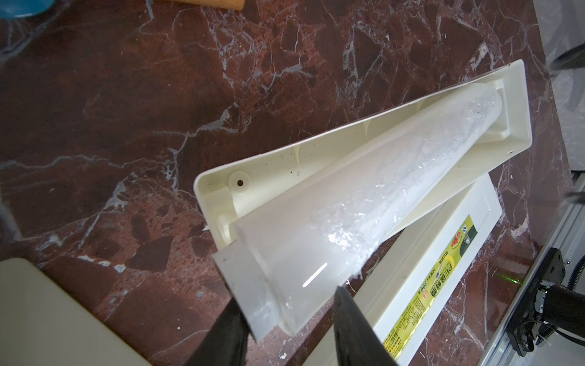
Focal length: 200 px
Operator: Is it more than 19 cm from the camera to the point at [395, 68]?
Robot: yes
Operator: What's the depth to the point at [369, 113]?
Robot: 22.5 cm
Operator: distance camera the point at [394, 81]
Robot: 23.7 cm
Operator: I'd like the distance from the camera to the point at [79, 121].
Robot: 13.4 cm
